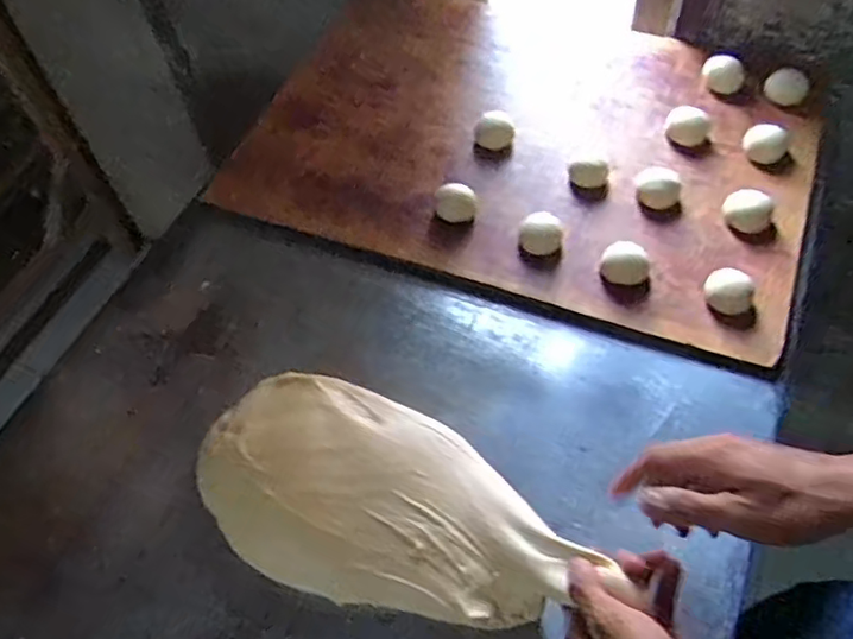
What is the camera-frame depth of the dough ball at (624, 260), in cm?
65.4
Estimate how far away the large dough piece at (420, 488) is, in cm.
53.6
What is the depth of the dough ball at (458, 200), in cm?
71.0
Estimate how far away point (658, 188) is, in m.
0.69
